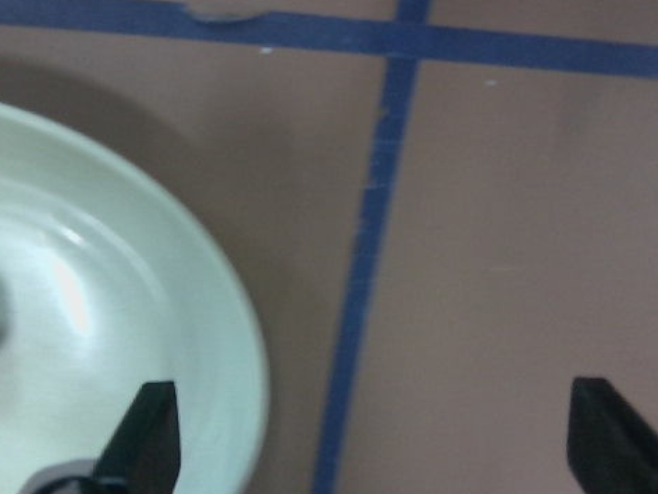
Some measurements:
[request] Please report the left/right offset of the plate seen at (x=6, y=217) from the gripper. Answer in a sentence.
[reply] The left/right displacement of the plate relative to the tool tip is 10.5 cm to the left.
[request] Teleop check — nudging the hand 7.5 cm forward, would it still be short of the plate? (Y/N)
[reply] N
[request] In the eye-in-hand camera, how far vertically is the plate from the gripper's approach line? Answer in a sentence.
[reply] In end-effector coordinates, the vertical delta from the gripper's pointing axis to the plate is 3.6 cm up.
